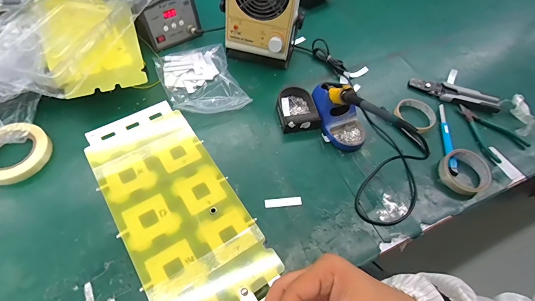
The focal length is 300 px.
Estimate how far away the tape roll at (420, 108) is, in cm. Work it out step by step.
Opposite edges: (399, 101), (433, 126)
Actual span across the line of sight ≈ 9.2 cm
Span in the image = √((433 − 399)² + (126 − 101)²) = 42 px
Distance from the camera = focal length × actual span / span in the image = 300 × 9.2 / 42 = 65.7 cm
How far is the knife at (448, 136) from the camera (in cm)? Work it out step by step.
Opposite edges: (438, 105), (455, 174)
Actual span across the line of sight ≈ 15.0 cm
Span in the image = √((455 − 438)² + (174 − 105)²) = 71 px
Distance from the camera = focal length × actual span / span in the image = 300 × 15.0 / 71 = 63.4 cm
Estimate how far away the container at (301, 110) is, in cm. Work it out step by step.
Opposite edges: (295, 86), (295, 132)
Actual span across the line of sight ≈ 9.4 cm
Span in the image = 132 − 86 = 46 px
Distance from the camera = focal length × actual span / span in the image = 300 × 9.4 / 46 = 61.3 cm
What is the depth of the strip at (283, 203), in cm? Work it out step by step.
Opposite edges: (264, 204), (301, 200)
Actual span across the line of sight ≈ 6.6 cm
Span in the image = √((301 − 264)² + (204 − 200)²) = 37 px
Distance from the camera = focal length × actual span / span in the image = 300 × 6.6 / 37 = 53.5 cm
